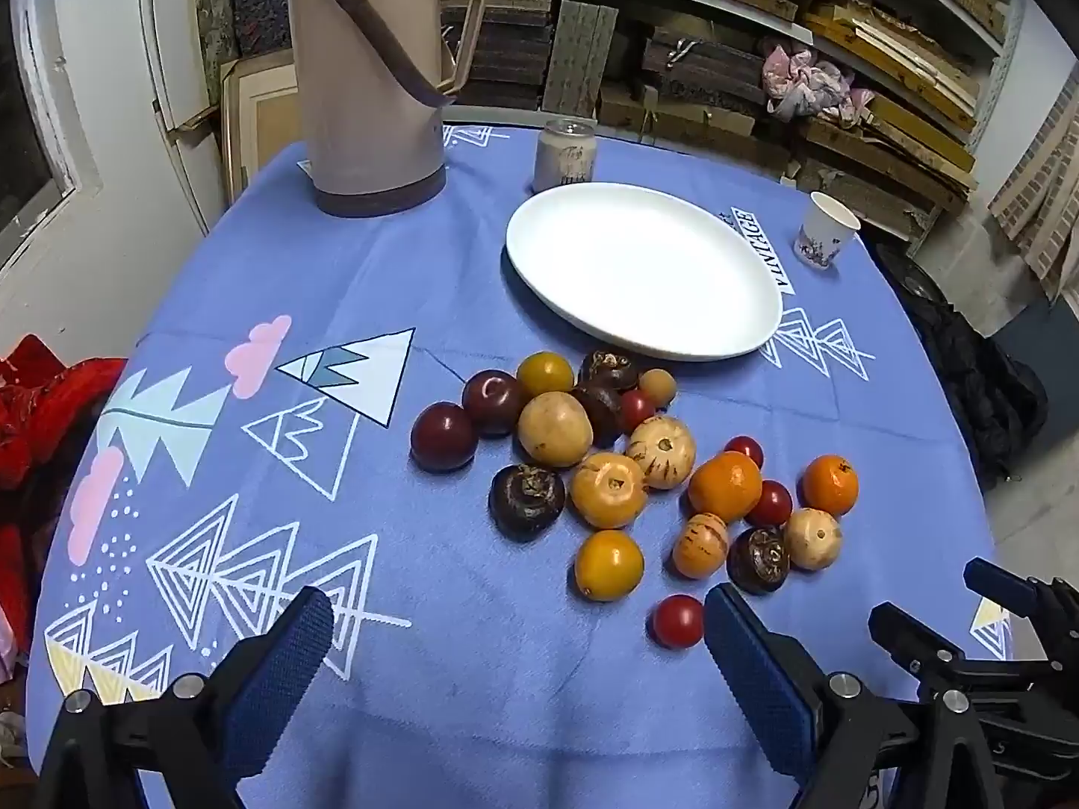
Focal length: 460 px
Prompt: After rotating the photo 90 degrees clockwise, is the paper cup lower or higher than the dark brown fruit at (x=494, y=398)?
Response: lower

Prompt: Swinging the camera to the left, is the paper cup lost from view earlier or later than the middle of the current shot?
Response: earlier

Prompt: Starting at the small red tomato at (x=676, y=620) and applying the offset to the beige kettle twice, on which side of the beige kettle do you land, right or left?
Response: left

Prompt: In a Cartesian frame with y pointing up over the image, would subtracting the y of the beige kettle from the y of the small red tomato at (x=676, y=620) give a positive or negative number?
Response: negative

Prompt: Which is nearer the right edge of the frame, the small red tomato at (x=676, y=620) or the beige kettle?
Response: the small red tomato

